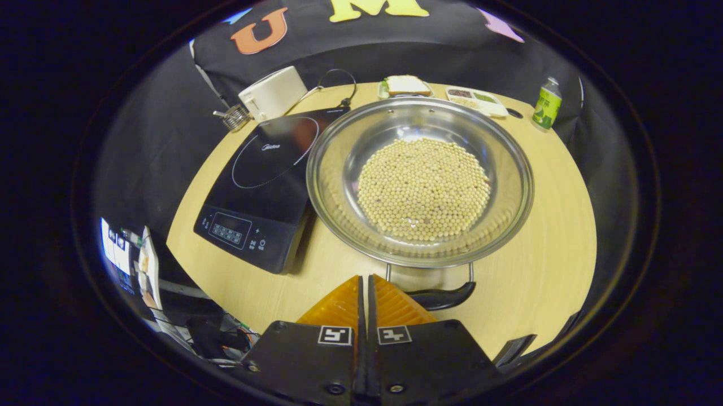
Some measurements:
<question>Does the camera see the point at (314, 94) at a greater distance than the point at (401, 121)? Yes or no?</question>
<answer>Yes</answer>
<question>If I'm looking through this camera, how far away is the point at (292, 255)? I need it in centimeters. Answer in a sentence.</question>
<answer>The distance between the lens and the point at (292, 255) is 19.4 centimeters.</answer>
<question>depth from camera for the point at (465, 127)
I need it in centimeters. Tell me briefly.</question>
<answer>The point at (465, 127) is at a depth of 23.0 centimeters.</answer>
<question>In the actual world, the point at (401, 121) is how far from the point at (292, 255)? I need it in centimeters. Answer in a sentence.</question>
<answer>The Euclidean distance from the point at (401, 121) to the point at (292, 255) measures 27.5 centimeters.</answer>
<question>Order the point at (435, 129) and the point at (215, 144) by distance to the camera: which is closest? Answer in a sentence.</question>
<answer>Between the point at (435, 129) and the point at (215, 144), the one more in the foreground is the point at (435, 129).</answer>
<question>distance from camera to the point at (329, 296)? I need it in centimeters. Answer in a sentence.</question>
<answer>The point at (329, 296) appears at a camera distance of 10.7 centimeters.</answer>
